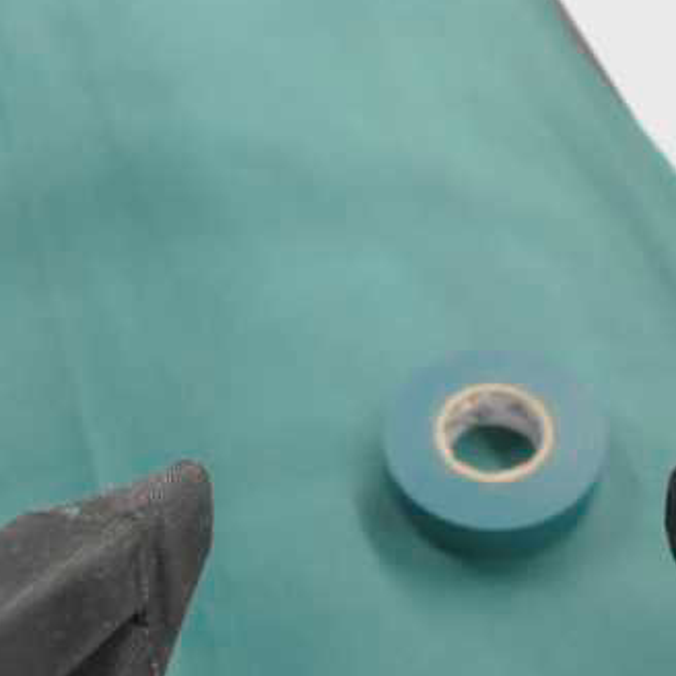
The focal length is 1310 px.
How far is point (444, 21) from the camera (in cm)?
56.5
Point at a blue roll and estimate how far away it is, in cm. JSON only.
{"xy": [475, 510], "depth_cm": 40.8}
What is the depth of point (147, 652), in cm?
14.4
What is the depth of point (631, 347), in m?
0.465
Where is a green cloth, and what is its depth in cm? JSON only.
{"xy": [130, 211], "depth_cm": 50.3}
